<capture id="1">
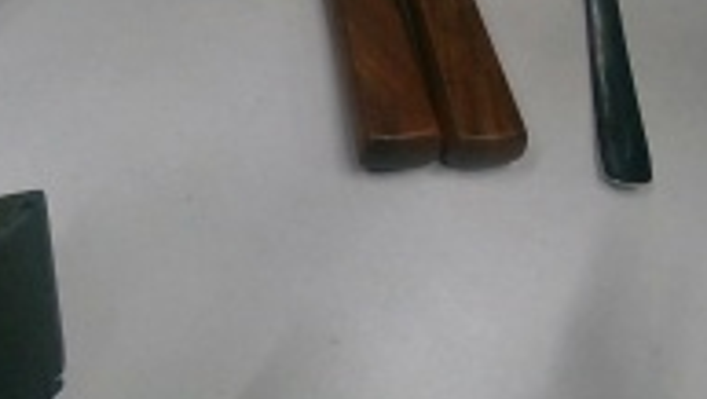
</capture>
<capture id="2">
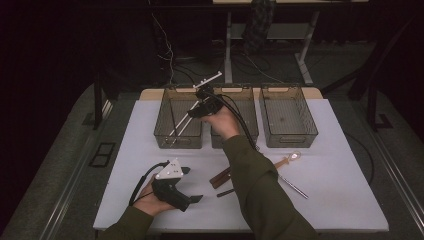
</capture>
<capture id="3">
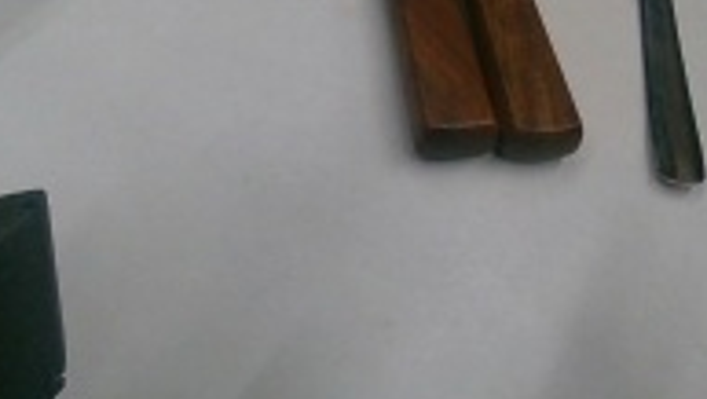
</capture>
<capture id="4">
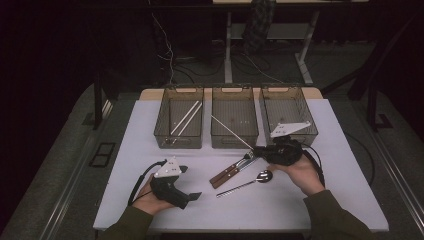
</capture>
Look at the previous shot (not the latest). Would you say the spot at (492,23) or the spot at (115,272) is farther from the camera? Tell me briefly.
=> The spot at (492,23) sits farther back.
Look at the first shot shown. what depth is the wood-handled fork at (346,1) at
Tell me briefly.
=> 6.7 inches from the camera.
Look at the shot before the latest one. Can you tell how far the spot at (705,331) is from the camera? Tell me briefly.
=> I'd estimate 5.6 inches.
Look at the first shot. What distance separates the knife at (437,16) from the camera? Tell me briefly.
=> Somewhere near 6.6 inches.
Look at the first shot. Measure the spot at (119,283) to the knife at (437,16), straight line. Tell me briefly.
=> roughly 3.3 inches
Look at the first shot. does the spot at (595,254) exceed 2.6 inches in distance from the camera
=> yep
